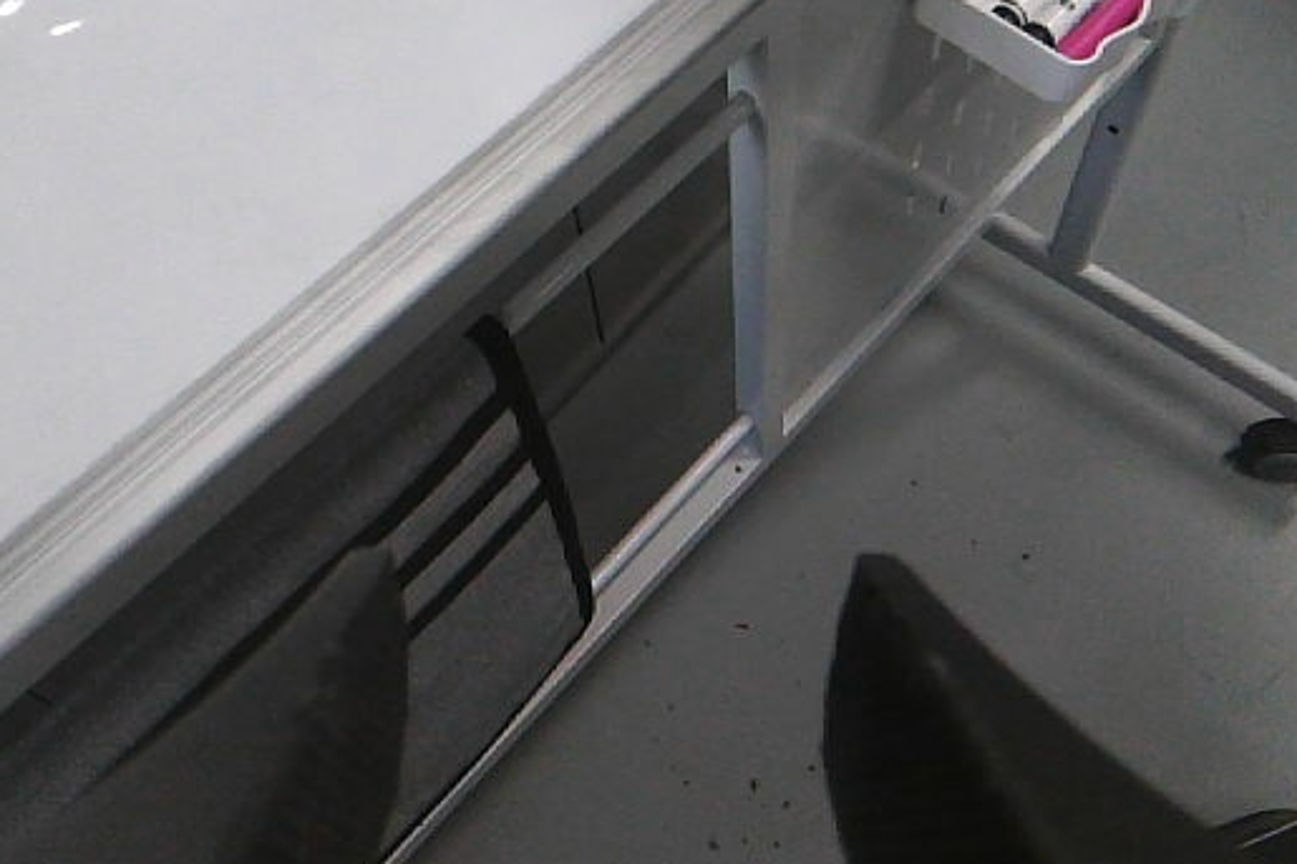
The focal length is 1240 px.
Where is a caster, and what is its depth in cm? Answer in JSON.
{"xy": [1275, 452], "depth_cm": 110.1}
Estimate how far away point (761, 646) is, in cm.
106.2
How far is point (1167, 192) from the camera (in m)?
1.297
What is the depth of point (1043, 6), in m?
0.526
